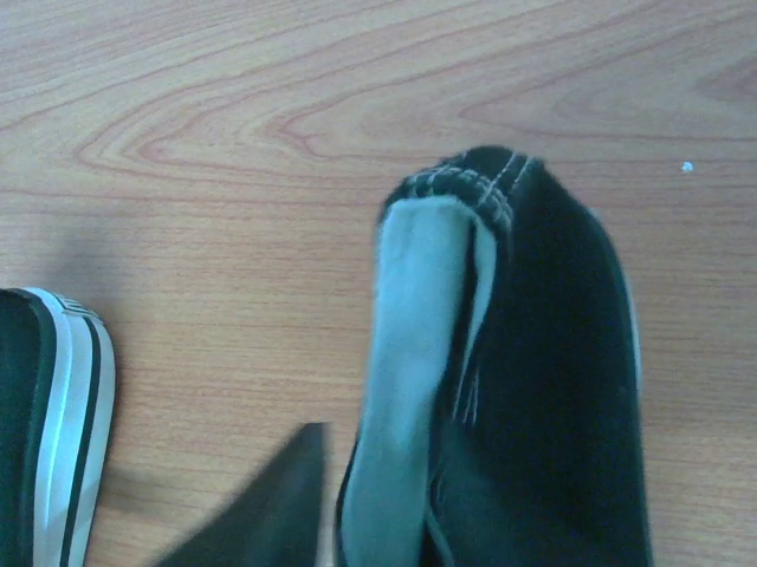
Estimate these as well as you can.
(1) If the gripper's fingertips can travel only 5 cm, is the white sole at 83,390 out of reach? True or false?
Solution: true
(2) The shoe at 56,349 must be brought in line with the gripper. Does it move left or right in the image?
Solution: right
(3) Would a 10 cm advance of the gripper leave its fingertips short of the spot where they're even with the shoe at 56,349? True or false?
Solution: false
